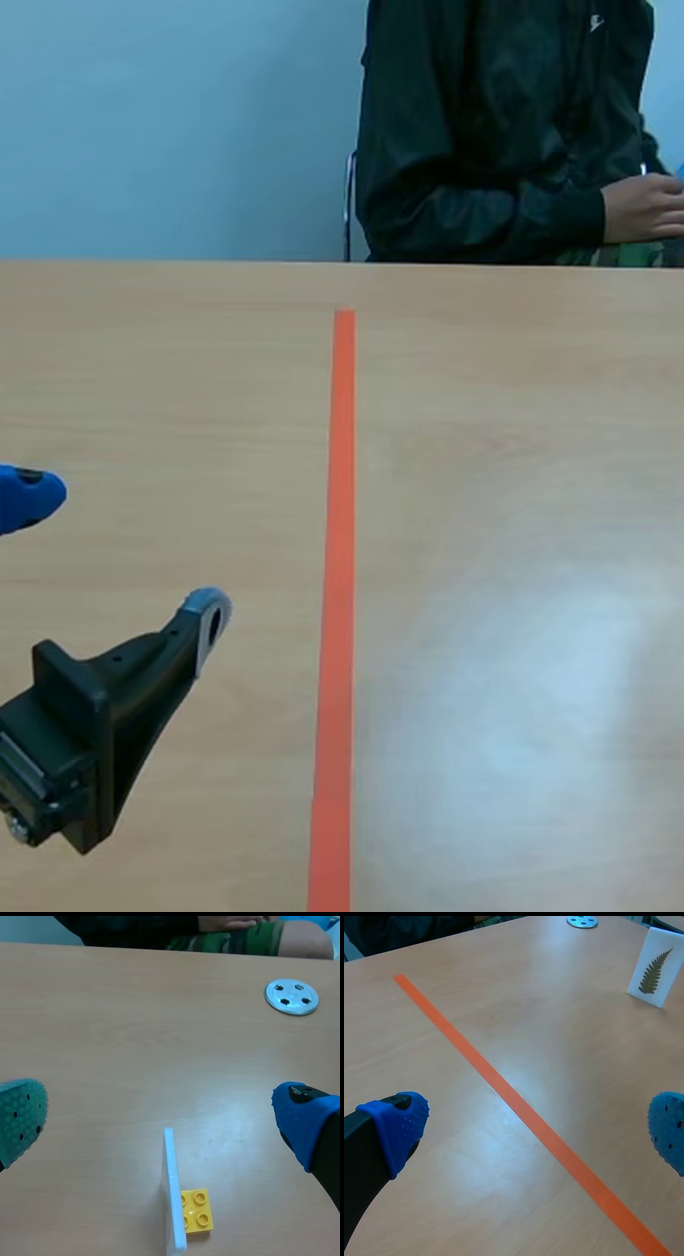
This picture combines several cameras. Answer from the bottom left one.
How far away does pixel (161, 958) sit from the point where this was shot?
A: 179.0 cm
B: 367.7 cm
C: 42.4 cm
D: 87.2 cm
C
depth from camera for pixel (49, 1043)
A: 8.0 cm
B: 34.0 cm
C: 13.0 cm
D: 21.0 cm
B
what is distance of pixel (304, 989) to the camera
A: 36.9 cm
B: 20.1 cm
A
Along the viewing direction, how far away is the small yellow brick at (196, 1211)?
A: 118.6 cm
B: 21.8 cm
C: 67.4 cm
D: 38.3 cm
B
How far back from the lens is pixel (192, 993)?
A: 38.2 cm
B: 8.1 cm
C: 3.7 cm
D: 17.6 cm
A
